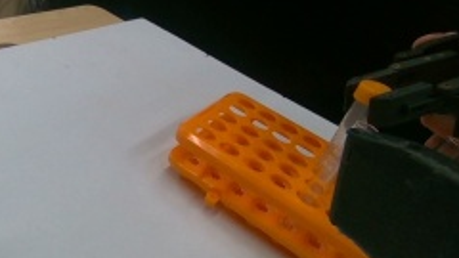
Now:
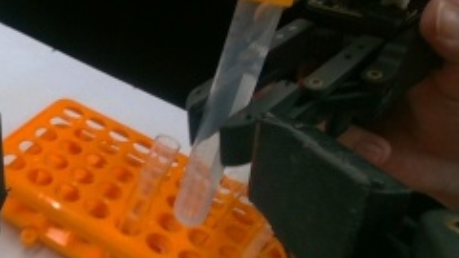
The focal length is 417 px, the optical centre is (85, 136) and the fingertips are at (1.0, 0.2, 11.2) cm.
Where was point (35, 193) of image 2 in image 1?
[227, 160]
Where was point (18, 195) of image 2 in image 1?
[210, 160]
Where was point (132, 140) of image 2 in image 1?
[301, 134]
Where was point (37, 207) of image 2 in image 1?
[225, 172]
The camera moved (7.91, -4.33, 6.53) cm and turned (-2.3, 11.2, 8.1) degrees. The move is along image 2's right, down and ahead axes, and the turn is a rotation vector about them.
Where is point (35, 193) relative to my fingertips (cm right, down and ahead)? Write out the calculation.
Same point in image 1: (227, 160)
Lens distortion: small
Without the rotation = (227, 160) rotated by (2.3, -11.2, -8.1) degrees = (142, 129)
Shift in x = 142 - 35 = 107 px
Pixels from centre = 142 - 85 = 57 px
Depth = (focal length * move right - pixels from centre * move ahead) / shift = (417 * 7.91 - 57 * 6.53) / 107 = (3298.47 - 372.21) / 107 = 2926.26 / 107 = 27.3 cm
Right of the camera = (x - centre x) * depth / focal length = (35 - 85) * 27.3 / 417 = -3.3 cm
Down from the camera = (y - centre y) * depth / focal length = (193 - 136) * 27.3 / 417 = 3.7 cm
From the fingertips = (right, down, depth) - fingertips = (-3.3, 3.7, 27.3) - (1.0, 0.2, 11.2) = (-4.3, 3.5, 16.1) cm
Is that point where the fingertips would close? no
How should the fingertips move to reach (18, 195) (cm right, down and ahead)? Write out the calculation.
Same point in image 1: (210, 160)
Lens distortion: small
Without the rotation = (210, 160) rotated by (2.3, -11.2, -8.1) degrees = (126, 131)
Shift in x = 126 - 18 = 108 px
Pixels from centre = 126 - 85 = 41 px
Depth = (focal length * move right - pixels from centre * move ahead) / shift = (417 * 7.91 - 41 * 6.53) / 108 = (3298.47 - 267.73) / 108 = 3030.74 / 108 = 28.1 cm
Right of the camera = (x - centre x) * depth / focal length = (18 - 85) * 28.1 / 417 = -4.5 cm
Down from the camera = (y - centre y) * depth / focal length = (195 - 136) * 28.1 / 417 = 4.0 cm
From the fingertips = (right, down, depth) - fingertips = (-4.5, 4.0, 28.1) - (1.0, 0.2, 11.2) = (-5.5, 3.8, 16.9) cm
Is that point where the fingertips would close? no
